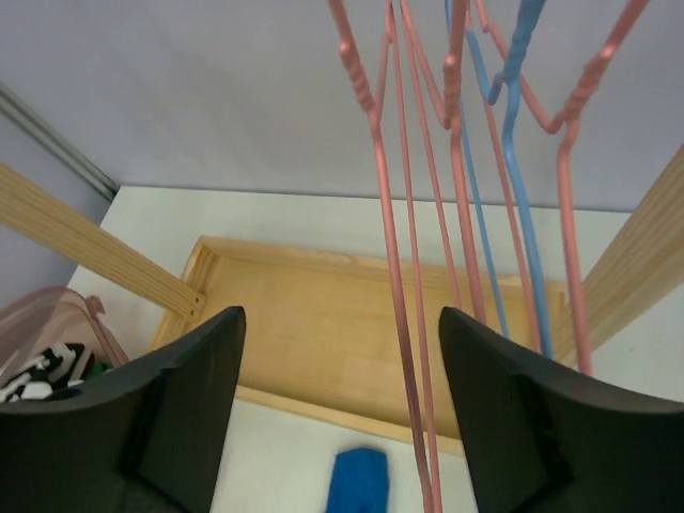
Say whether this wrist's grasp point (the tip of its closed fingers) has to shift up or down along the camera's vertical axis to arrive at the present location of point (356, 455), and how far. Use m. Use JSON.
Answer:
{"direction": "down", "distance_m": 0.229}

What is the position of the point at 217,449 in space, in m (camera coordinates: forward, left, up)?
(0.120, 0.037, -0.054)

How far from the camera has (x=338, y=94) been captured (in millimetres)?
540

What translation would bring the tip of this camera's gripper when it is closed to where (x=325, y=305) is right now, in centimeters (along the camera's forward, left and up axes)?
(50.6, 3.1, -4.9)

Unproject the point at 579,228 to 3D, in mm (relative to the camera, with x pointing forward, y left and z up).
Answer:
(631, -354, 50)

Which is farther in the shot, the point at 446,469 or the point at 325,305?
the point at 325,305

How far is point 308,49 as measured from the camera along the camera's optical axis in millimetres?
485

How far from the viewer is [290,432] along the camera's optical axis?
58.1 cm

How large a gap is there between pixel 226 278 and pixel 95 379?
654mm

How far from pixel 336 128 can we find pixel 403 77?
0.455 feet

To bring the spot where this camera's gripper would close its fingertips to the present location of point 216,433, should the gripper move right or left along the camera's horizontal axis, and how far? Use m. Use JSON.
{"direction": "left", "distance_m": 0.035}

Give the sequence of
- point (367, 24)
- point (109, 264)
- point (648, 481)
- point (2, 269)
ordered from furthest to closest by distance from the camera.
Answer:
point (2, 269)
point (109, 264)
point (367, 24)
point (648, 481)

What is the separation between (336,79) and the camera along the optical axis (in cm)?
51.9

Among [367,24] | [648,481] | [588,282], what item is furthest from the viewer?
[367,24]

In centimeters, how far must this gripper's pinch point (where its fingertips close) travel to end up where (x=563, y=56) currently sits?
42.8

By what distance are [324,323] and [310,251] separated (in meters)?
0.113

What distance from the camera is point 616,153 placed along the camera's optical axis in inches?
20.89

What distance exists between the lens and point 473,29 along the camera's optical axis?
423 mm

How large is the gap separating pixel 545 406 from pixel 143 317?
0.763 m

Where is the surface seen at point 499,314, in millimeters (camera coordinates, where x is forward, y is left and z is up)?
(573, -211, -74)

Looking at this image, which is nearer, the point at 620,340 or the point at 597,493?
the point at 597,493

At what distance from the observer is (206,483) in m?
0.110

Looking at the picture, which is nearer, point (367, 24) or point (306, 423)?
point (367, 24)

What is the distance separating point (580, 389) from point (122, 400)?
8.1 centimetres

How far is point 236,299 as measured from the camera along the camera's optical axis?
2.283 ft

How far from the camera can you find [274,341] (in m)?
0.645

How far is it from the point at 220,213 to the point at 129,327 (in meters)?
0.260
